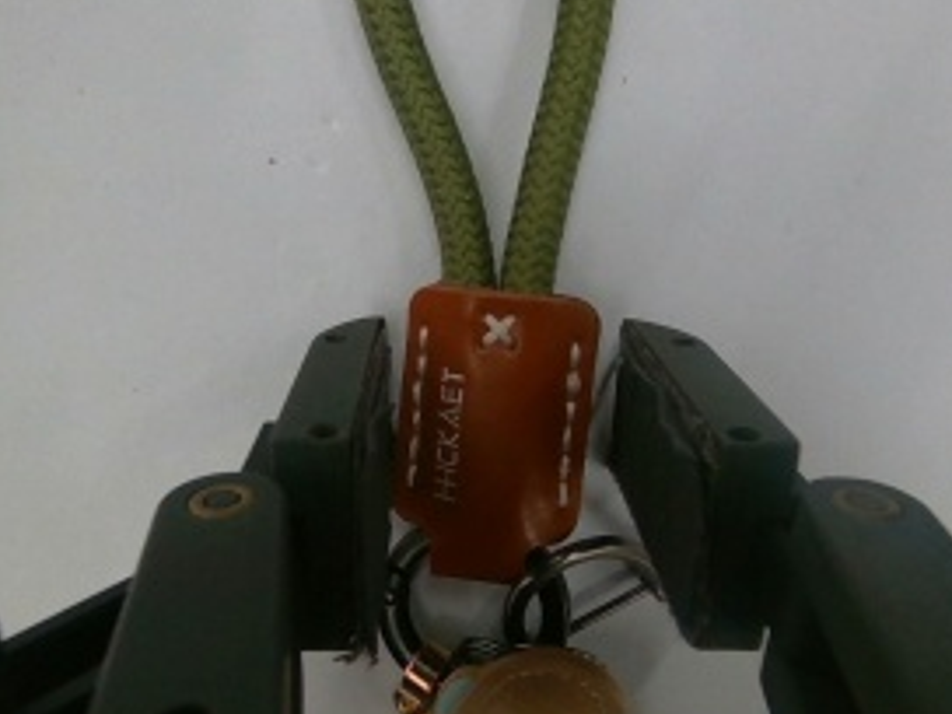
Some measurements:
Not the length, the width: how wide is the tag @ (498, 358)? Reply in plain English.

About 0.9 inches across.

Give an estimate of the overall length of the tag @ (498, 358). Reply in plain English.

I'd say 1.4 inches.

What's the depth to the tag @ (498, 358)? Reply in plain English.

Roughly 3.5 inches from the viewpoint.

